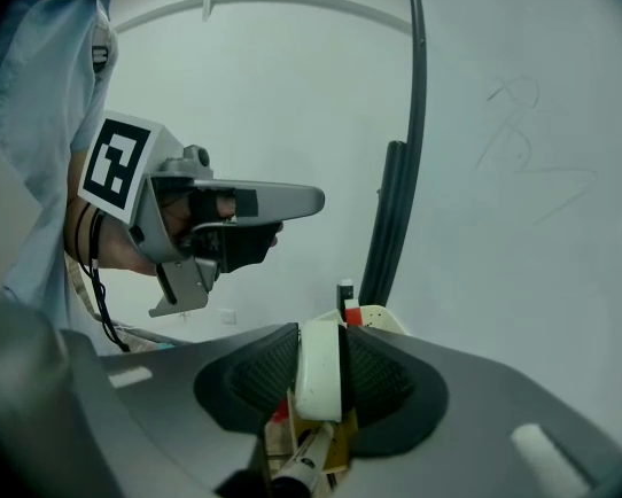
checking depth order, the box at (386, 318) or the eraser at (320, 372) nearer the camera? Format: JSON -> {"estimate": "eraser"}
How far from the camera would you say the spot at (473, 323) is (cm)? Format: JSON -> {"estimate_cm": 7.6}
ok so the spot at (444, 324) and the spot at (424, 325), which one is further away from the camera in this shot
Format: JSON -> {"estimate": "spot at (424, 325)"}
